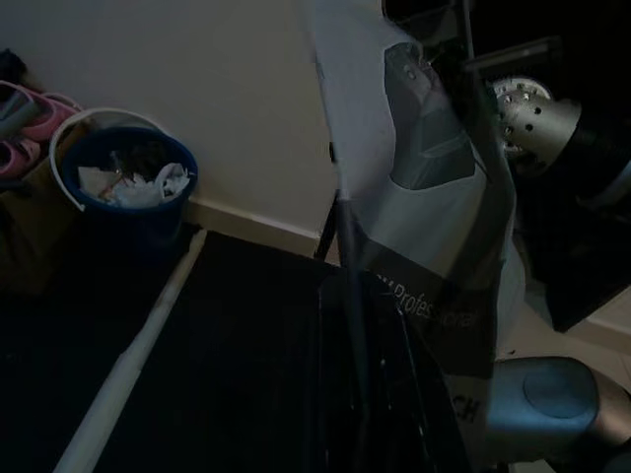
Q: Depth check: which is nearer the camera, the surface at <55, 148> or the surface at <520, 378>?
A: The surface at <520, 378> is closer to the camera.
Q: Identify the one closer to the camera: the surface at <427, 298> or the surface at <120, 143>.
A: The surface at <427, 298>.
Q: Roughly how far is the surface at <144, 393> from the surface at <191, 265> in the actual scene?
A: Roughly 33.9 cm.
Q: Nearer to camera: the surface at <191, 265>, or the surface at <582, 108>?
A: The surface at <582, 108> is closest.
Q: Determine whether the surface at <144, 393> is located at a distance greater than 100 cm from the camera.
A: no
